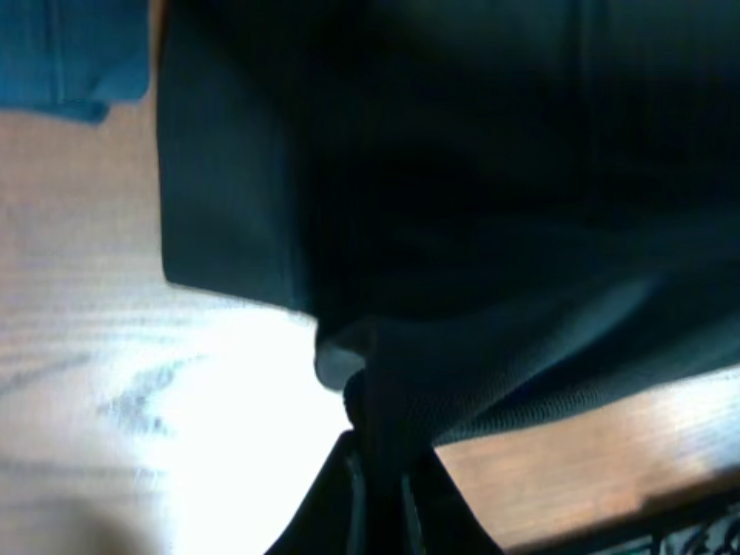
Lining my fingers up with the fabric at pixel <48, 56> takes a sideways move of 11.4 cm to the left.
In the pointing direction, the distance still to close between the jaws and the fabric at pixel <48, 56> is 11.4 cm.
